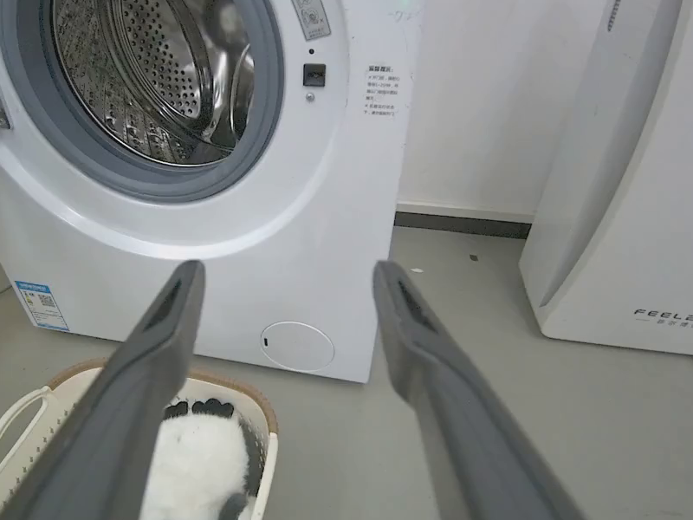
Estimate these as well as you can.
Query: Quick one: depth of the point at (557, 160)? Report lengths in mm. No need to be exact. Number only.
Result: 779
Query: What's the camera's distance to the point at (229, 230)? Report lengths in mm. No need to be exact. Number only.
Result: 541
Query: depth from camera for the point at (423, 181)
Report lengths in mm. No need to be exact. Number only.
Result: 1007
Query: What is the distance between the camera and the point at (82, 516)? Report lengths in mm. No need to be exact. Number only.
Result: 51
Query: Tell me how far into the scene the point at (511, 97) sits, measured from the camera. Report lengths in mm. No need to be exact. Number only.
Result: 880
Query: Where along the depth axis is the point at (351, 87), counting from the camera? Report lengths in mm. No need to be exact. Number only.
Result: 406
